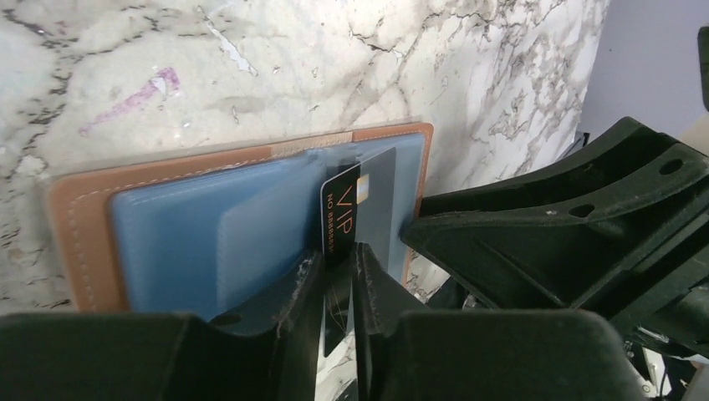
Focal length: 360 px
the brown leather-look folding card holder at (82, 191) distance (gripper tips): 9.0 centimeters
